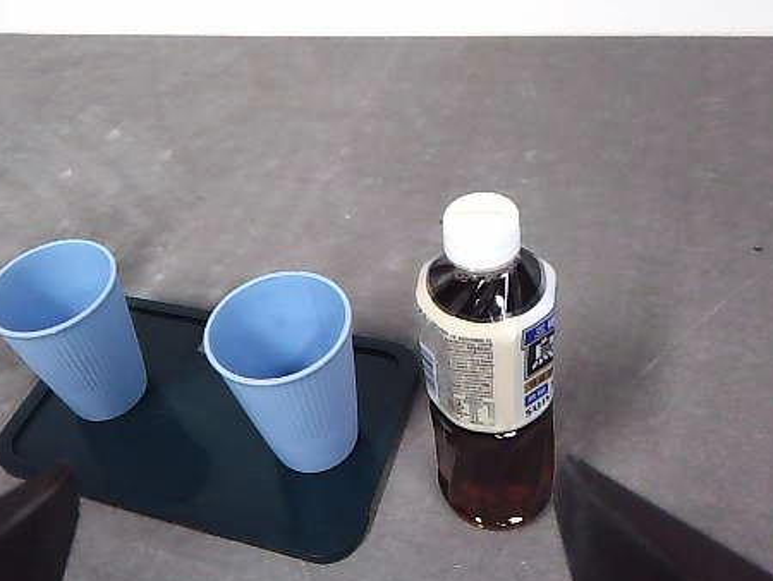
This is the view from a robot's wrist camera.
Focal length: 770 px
Is the bottle seen at (486, 291) too wide for a parallel gripper with a 4 cm stroke? Answer: yes
Should the bottle seen at (486, 291) go down or up in the frame in order to reach the tray seen at (182, 459)? Answer: down
To get to the tray seen at (182, 459), which way along the depth axis does the bottle seen at (486, 291) move, closer to the camera or farther from it? Answer: farther
